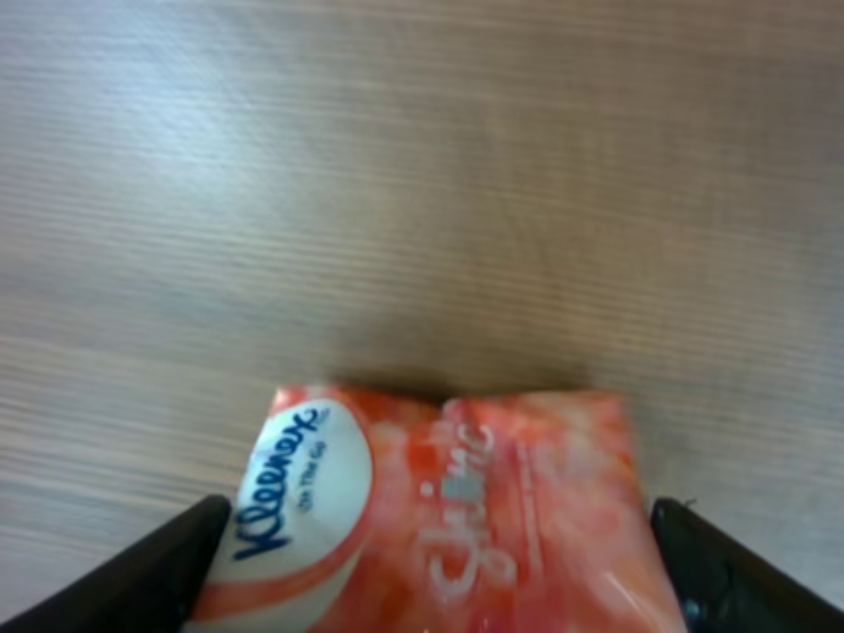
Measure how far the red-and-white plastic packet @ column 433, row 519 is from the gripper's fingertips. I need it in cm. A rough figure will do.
Approximately 1 cm

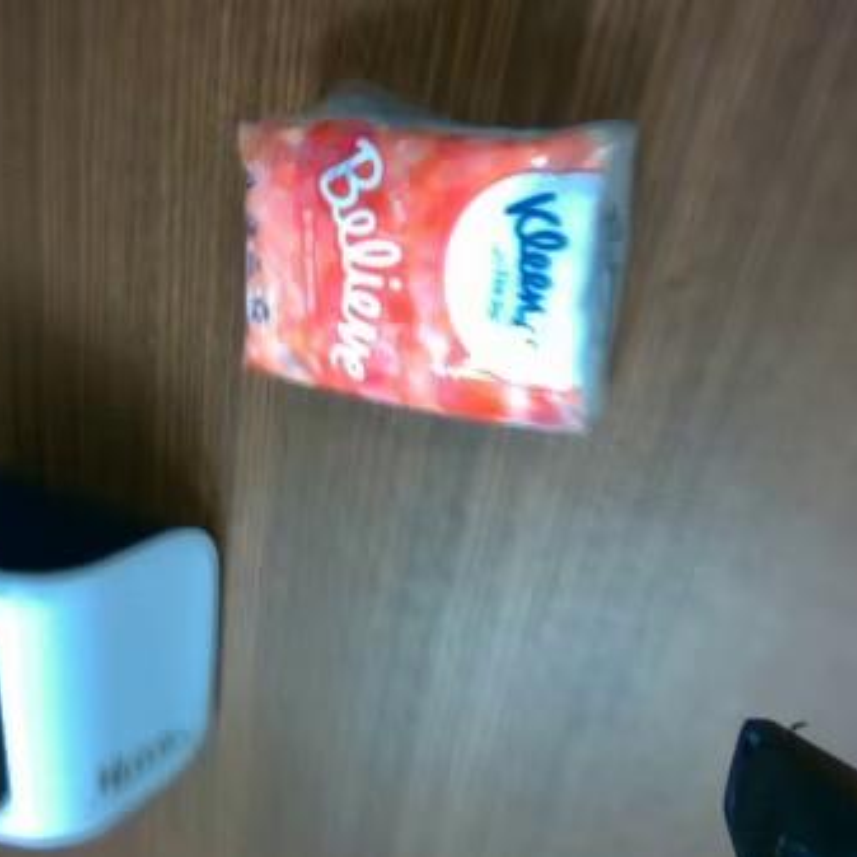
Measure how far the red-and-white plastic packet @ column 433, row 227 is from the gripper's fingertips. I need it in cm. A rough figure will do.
Approximately 9 cm

